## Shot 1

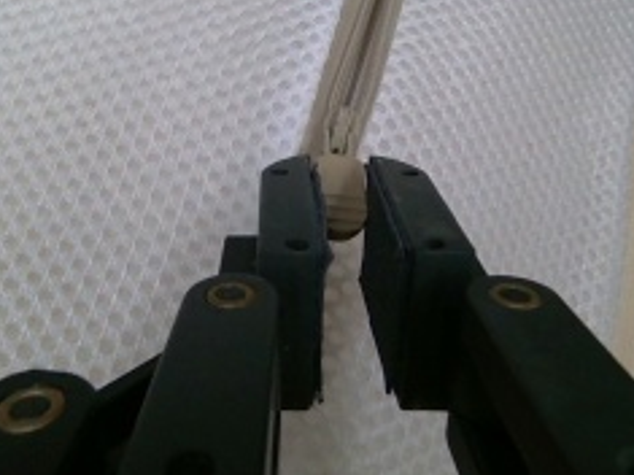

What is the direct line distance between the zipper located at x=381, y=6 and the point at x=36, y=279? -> Approximately 4.0 inches.
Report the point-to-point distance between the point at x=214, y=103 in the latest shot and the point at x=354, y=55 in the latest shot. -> Approximately 1.4 inches.
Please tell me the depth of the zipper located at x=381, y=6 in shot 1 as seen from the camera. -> Approximately 5.6 inches.
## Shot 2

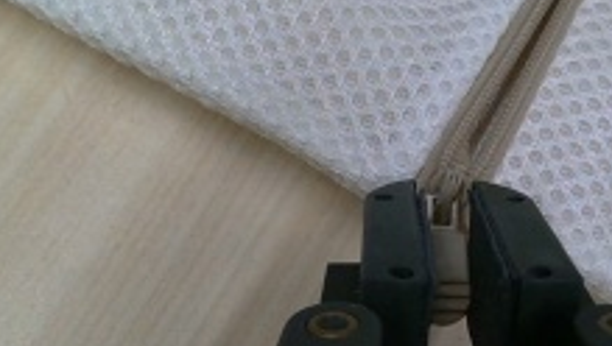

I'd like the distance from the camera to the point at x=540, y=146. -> Approximately 4.8 inches.
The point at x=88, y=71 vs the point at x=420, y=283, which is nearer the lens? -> The point at x=420, y=283.
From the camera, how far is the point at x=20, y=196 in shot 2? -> Approximately 5.2 inches.
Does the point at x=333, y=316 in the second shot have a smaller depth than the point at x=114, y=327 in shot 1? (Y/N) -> Y.
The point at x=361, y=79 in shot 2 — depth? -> Approximately 4.9 inches.
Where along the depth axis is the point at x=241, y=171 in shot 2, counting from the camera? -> Approximately 5.2 inches.
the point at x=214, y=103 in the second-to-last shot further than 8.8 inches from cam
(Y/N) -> N.
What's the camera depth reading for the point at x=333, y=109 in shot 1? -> Approximately 5.1 inches.
